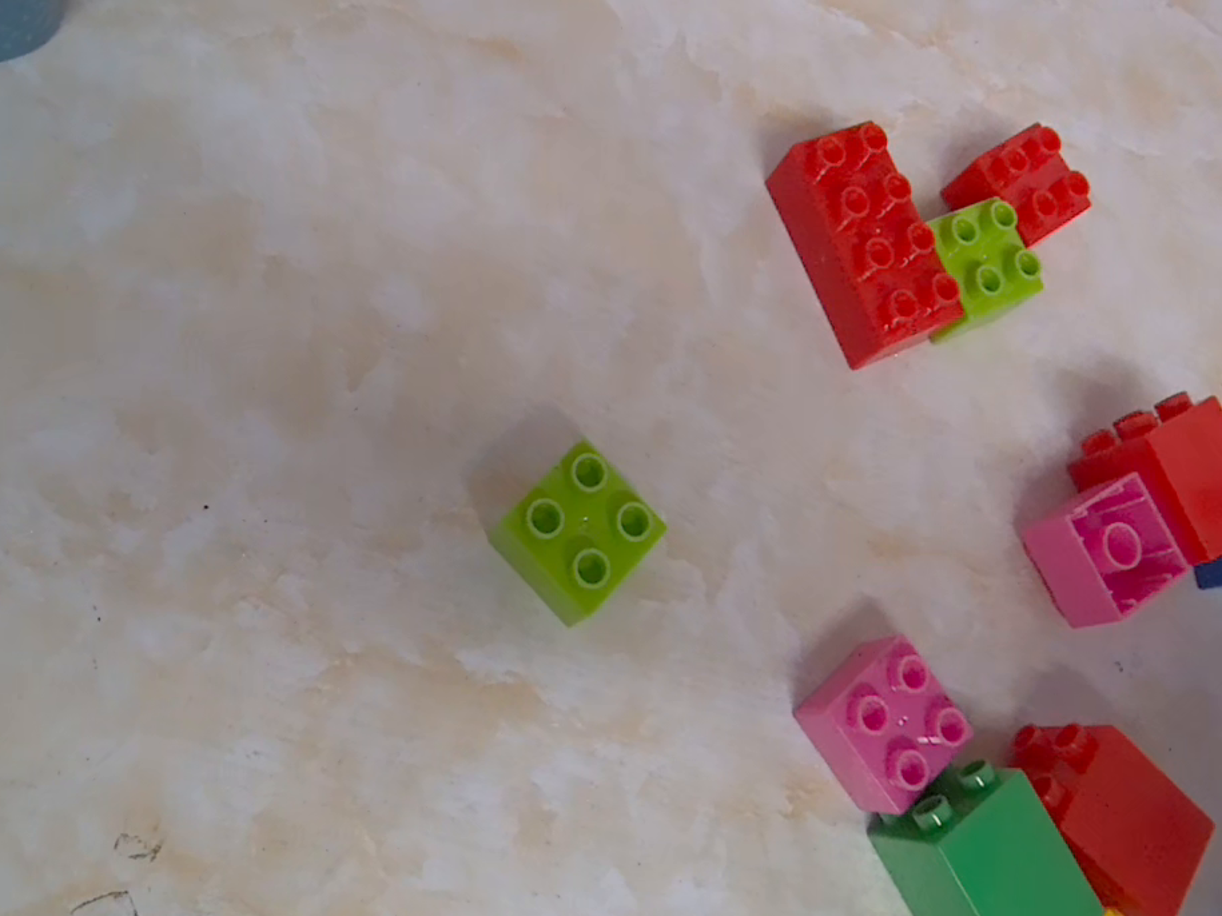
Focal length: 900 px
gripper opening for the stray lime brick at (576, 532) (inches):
1.4
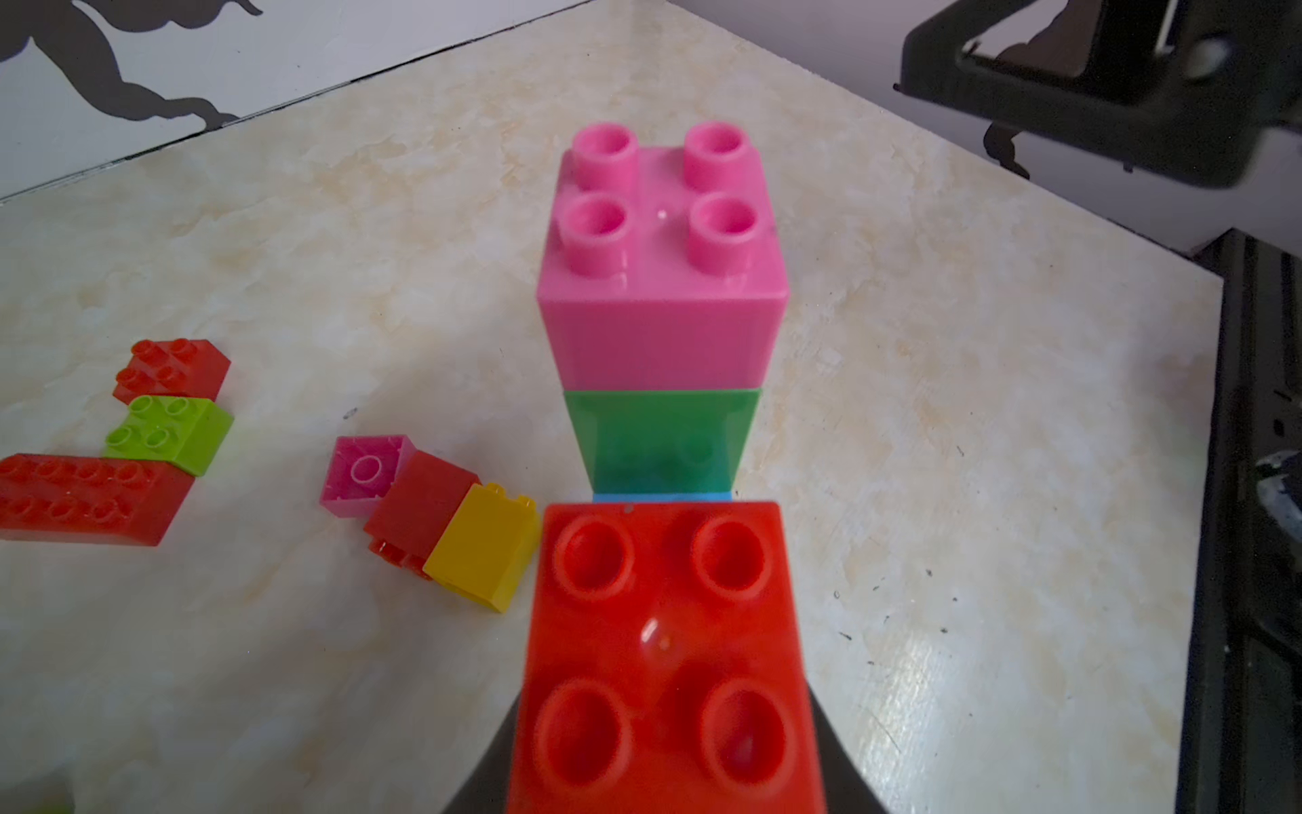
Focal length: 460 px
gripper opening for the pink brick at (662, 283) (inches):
1.3
